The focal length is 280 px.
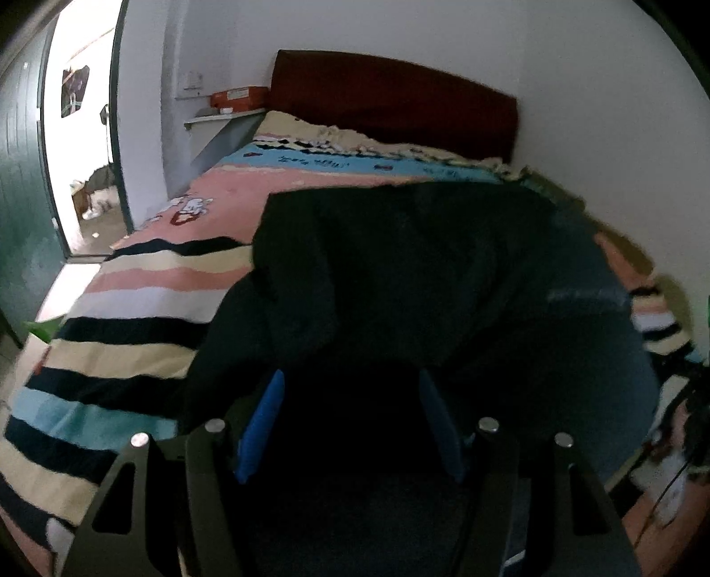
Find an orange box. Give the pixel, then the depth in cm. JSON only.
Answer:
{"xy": [240, 98], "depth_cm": 101.9}

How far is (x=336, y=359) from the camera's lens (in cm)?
12.9

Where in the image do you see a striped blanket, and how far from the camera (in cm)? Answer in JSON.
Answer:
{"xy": [133, 311], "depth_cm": 24.2}

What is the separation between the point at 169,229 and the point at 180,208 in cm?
10.5

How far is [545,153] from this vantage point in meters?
1.113

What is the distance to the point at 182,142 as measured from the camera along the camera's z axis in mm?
910

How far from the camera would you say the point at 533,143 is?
1192 mm

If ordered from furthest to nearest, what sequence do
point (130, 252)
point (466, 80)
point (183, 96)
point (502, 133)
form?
point (502, 133) > point (466, 80) > point (183, 96) > point (130, 252)

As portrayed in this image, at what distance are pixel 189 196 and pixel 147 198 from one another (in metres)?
0.655

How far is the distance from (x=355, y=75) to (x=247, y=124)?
2.059 ft

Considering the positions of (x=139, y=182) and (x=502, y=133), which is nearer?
(x=139, y=182)

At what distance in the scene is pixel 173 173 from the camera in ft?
3.029

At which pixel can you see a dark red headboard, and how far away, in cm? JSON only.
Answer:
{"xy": [392, 97], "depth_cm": 119.7}

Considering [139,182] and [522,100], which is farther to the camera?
[522,100]

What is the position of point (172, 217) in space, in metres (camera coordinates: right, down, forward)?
(-0.354, -0.143, 0.437)

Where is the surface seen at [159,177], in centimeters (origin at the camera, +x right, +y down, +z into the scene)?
(-80.3, -46.7, 85.6)

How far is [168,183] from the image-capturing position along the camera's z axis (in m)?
0.902

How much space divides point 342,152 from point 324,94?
1.534ft

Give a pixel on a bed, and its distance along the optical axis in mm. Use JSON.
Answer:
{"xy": [146, 285], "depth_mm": 278}

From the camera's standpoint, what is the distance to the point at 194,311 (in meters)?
0.256

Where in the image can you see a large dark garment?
(423, 267)

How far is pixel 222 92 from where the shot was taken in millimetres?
995
